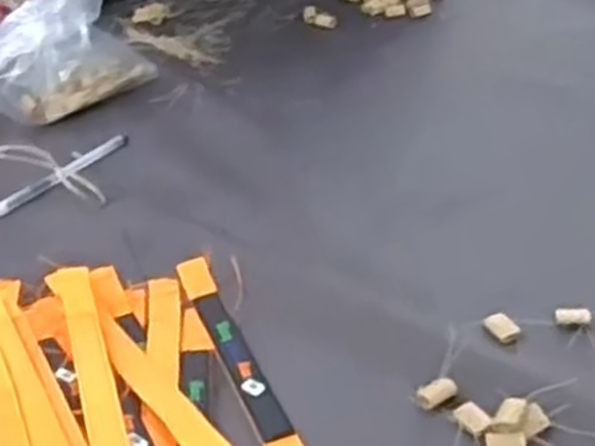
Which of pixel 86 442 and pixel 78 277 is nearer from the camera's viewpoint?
pixel 86 442

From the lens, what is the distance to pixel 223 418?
517 mm

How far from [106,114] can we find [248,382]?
38.4 centimetres

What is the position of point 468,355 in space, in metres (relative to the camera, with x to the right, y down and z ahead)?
(0.096, 0.075, 0.534)

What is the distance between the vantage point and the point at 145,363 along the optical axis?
21.45 inches

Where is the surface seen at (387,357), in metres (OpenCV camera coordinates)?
(0.051, 0.077, 0.542)

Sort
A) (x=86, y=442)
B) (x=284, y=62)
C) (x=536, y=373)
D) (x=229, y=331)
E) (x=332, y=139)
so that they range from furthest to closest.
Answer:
1. (x=284, y=62)
2. (x=332, y=139)
3. (x=229, y=331)
4. (x=536, y=373)
5. (x=86, y=442)

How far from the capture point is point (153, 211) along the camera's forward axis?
2.257 ft

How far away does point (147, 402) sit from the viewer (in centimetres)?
51.0

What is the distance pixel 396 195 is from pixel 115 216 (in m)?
0.211

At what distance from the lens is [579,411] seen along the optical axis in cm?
49.7

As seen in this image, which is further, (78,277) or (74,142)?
(74,142)

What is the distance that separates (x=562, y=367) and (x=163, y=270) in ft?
0.861

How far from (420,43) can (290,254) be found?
1.180ft

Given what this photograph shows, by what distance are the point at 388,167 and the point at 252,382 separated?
10.00 inches

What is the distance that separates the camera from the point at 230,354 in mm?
560

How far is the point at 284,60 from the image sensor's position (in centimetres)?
90.4

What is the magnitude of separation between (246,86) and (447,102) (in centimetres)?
18.2

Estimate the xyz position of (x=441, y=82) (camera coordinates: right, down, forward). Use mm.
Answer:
(129, -127, 835)

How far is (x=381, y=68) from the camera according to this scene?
86.0cm

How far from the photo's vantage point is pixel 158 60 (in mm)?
904

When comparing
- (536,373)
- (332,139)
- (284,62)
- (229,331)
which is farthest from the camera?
(284,62)
